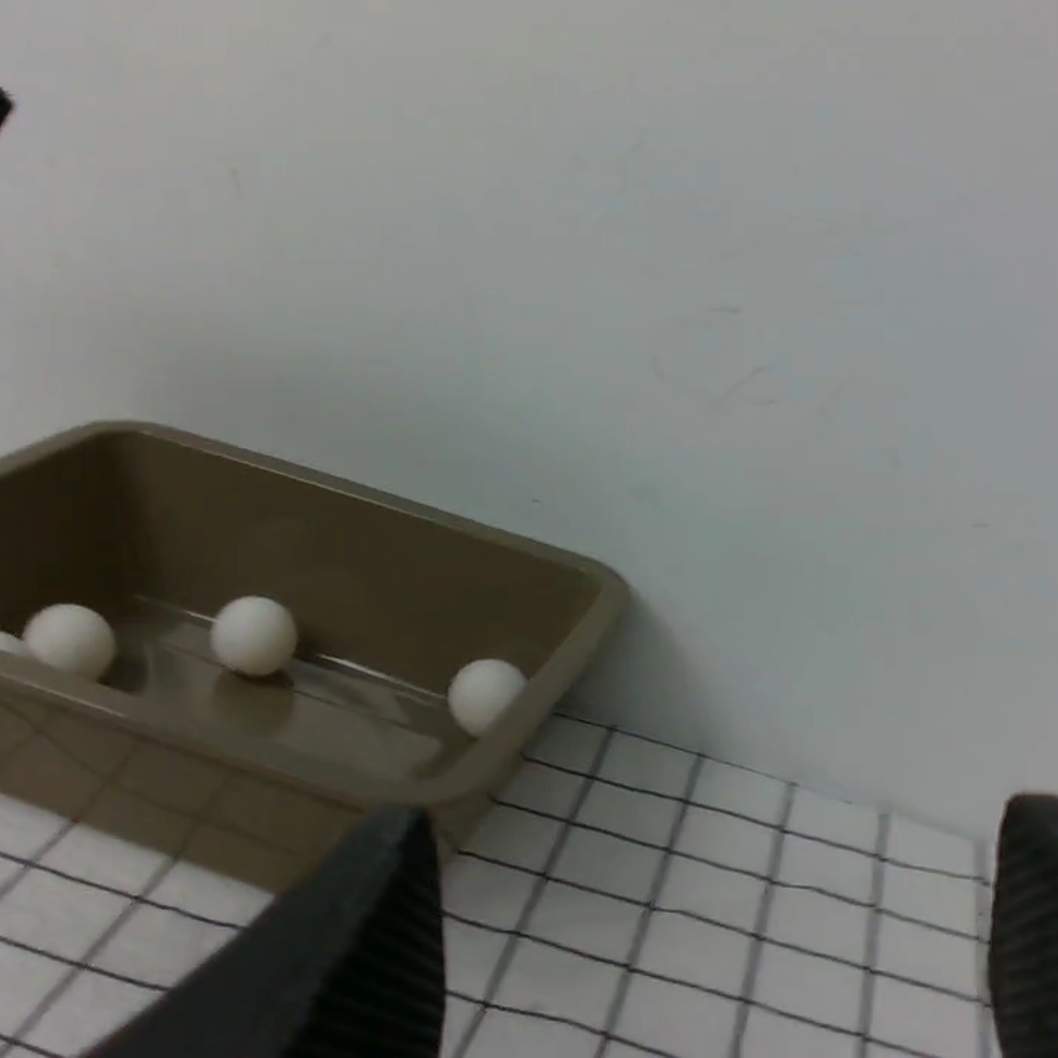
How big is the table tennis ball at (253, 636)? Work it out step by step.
Actual size ≈ 4.2 cm
Opposite edges: (210, 636), (297, 636)
Size in pixels = 297 − 210 = 87 px
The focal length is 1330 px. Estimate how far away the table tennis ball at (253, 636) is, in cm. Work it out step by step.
Depth = focal length × actual size ÷ size in pixels = 1330 × 4.2 ÷ 87 = 64.2 cm
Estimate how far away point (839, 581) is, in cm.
64.2
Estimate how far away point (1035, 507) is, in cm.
60.1
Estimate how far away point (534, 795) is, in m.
0.64
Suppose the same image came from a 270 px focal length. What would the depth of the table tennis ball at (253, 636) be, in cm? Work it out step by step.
Depth = focal length × actual size ÷ size in pixels = 270 × 4.2 ÷ 87 = 13.0 cm
